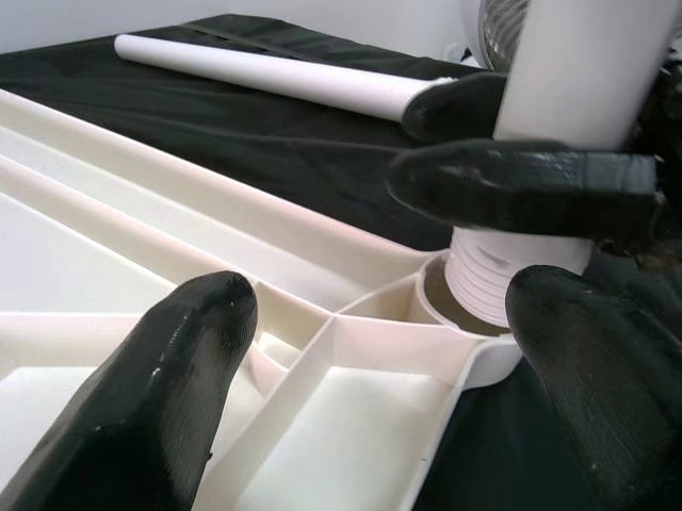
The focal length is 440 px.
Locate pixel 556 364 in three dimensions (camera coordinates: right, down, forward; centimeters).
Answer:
(4.0, 2.1, 8.2)

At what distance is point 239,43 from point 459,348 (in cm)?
45.5

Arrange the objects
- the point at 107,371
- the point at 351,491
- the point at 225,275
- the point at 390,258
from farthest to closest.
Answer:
the point at 390,258
the point at 351,491
the point at 225,275
the point at 107,371

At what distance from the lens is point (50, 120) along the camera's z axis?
0.909 feet

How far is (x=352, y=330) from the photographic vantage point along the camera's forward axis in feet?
0.53

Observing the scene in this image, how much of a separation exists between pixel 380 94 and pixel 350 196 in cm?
12.4

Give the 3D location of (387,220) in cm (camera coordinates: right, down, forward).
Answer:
(2.5, -1.9, 24.9)

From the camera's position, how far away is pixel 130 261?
213 mm

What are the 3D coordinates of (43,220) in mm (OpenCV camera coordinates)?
(-162, -17, 232)

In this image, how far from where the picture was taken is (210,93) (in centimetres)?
37.7

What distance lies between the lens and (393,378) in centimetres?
16.4

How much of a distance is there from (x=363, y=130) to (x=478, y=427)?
24.5cm

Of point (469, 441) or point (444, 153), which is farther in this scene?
point (469, 441)

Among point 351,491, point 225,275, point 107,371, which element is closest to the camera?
point 107,371

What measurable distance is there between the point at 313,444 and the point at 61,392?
92 millimetres

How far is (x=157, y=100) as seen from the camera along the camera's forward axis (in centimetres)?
35.8

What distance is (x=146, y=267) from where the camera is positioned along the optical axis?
21.0cm

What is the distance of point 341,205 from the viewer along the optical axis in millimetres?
260

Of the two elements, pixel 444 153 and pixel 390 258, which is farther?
pixel 390 258

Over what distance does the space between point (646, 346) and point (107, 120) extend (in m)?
0.35

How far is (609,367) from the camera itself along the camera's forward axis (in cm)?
6.8

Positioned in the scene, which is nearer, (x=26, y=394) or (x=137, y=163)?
(x=26, y=394)

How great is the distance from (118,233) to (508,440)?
0.650 feet
